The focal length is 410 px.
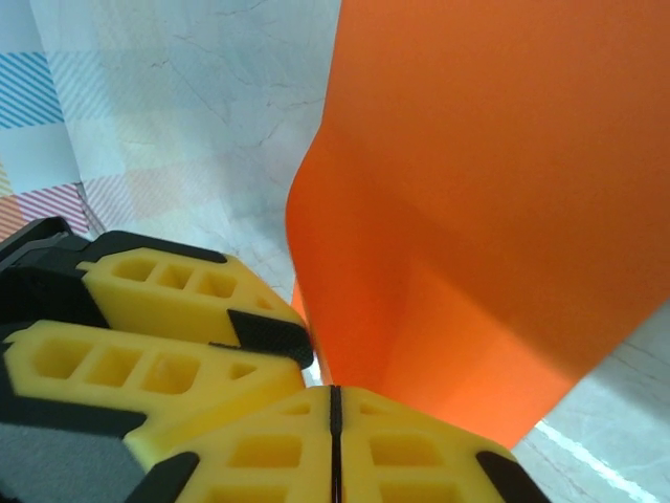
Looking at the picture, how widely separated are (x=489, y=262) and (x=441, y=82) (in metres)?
0.044

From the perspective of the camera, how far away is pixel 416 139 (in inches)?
4.15

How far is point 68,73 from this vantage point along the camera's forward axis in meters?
0.397

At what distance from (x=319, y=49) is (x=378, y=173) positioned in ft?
0.135

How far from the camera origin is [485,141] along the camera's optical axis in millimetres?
91

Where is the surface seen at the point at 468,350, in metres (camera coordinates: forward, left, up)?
(0.113, -0.038, -0.027)

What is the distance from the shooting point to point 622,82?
0.069 meters

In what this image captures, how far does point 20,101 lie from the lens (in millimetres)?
497

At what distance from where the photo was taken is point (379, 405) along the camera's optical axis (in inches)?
3.11

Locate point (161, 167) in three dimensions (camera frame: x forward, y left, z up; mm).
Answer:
(269, 111, 56)

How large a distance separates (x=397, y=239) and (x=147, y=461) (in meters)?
0.083

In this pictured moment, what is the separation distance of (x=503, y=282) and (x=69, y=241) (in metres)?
0.122

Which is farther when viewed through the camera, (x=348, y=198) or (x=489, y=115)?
(x=348, y=198)

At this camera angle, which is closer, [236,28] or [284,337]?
[284,337]

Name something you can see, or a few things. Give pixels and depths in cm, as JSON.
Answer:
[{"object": "paper", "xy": [471, 189], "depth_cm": 9.8}]

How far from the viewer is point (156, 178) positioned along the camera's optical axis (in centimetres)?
28.6

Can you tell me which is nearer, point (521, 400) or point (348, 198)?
point (521, 400)

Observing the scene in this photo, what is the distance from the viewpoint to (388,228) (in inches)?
4.83
